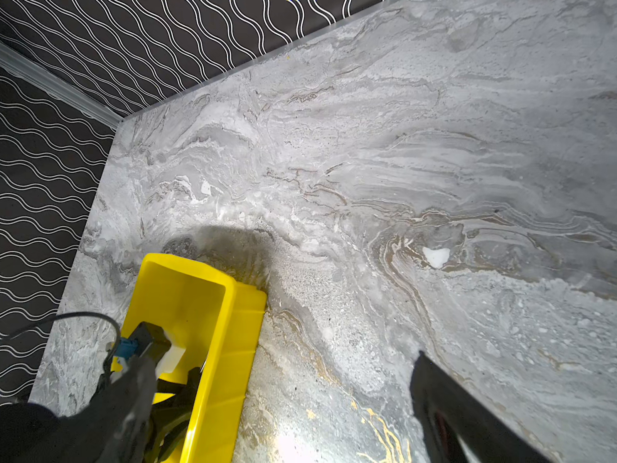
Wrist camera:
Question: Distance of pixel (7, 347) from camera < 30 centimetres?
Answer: no

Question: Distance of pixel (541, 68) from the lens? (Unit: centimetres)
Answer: around 24.4 centimetres

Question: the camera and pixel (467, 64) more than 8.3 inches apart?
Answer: yes

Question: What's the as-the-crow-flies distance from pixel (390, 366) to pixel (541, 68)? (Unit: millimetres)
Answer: around 280 millimetres

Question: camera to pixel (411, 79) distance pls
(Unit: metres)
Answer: around 0.299 metres

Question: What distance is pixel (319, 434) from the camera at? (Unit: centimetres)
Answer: around 25.7 centimetres

